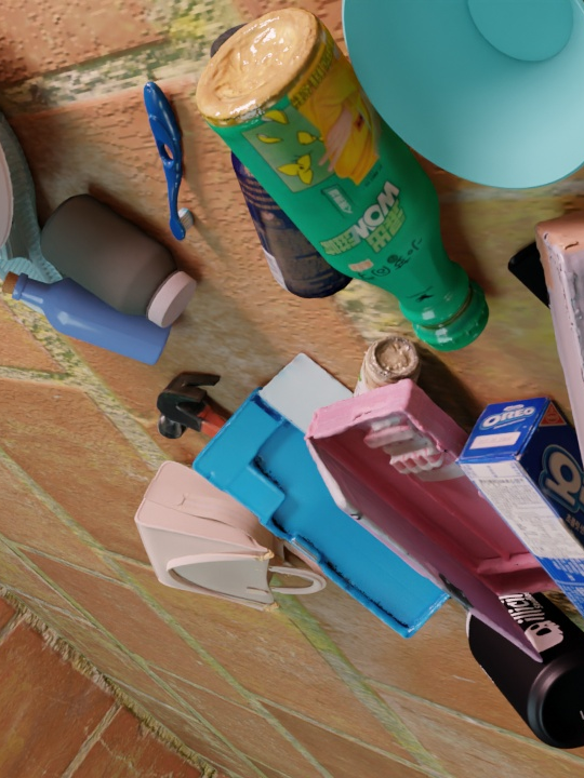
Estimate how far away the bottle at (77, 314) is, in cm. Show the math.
Edge pixels: (6, 277), (162, 352)
Physical size ≈ 13.9 cm
Size in pixels = √((162 − 6)² + (352 − 277)²) = 173 px
Focal length ≈ 990 px
Depth = focal length × physical size / size in pixels = 990 × 13.9 / 173 = 79.5 cm
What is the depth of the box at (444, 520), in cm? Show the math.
Edge pixels: (310, 422), (540, 653)
Physical size ≈ 22.5 cm
Size in pixels = √((540 − 310)² + (653 − 422)²) = 326 px
Depth = focal length × physical size / size in pixels = 990 × 22.5 / 326 = 68.3 cm
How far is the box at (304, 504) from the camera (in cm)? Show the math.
Edge pixels: (226, 422), (448, 600)
Physical size ≈ 23.8 cm
Size in pixels = √((448 − 226)² + (600 − 422)²) = 285 px
Depth = focal length × physical size / size in pixels = 990 × 23.8 / 285 = 82.7 cm
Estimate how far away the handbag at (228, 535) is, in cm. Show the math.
Edge pixels: (158, 468), (325, 588)
Physical size ≈ 22.5 cm
Size in pixels = √((325 − 158)² + (588 − 468)²) = 206 px
Depth = focal length × physical size / size in pixels = 990 × 22.5 / 206 = 108.1 cm
